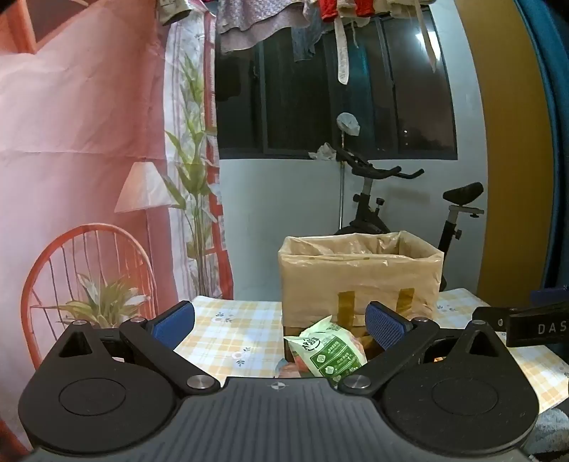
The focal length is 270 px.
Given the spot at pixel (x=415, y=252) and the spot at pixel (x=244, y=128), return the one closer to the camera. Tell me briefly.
The spot at pixel (x=415, y=252), by the look of it.
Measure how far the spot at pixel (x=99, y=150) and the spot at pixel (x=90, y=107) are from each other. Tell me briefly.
9.5 centimetres
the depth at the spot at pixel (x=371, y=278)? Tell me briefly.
About 43.0 centimetres.
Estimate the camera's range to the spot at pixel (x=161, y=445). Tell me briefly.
Roughly 3.6 centimetres.
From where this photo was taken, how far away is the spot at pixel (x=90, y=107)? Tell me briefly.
38.3 centimetres.
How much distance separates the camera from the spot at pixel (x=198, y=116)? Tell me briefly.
It's roughly 85.7 centimetres from the lens.
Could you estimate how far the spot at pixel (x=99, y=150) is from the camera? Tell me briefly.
I'd estimate 43.2 centimetres.
